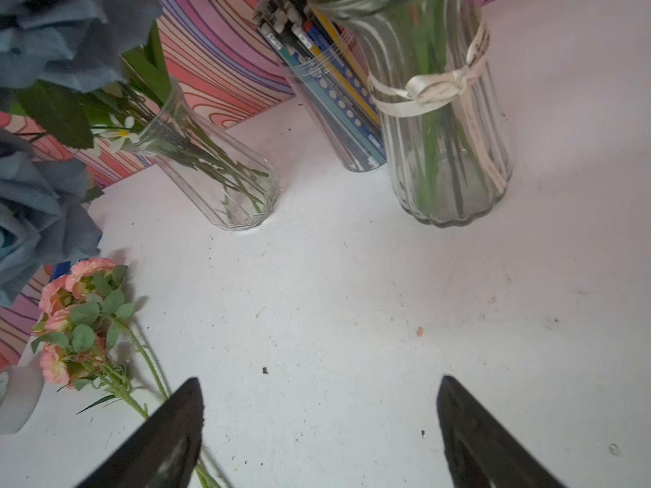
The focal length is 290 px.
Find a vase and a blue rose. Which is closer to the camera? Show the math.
Vase: at (218, 172), depth ~ 35.5 cm
Blue rose: at (2, 219), depth ~ 12.7 cm
Comparison: 12.7 < 35.5
Closer to the camera: blue rose
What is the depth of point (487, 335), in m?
0.234
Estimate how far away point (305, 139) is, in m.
0.456
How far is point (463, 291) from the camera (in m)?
0.256
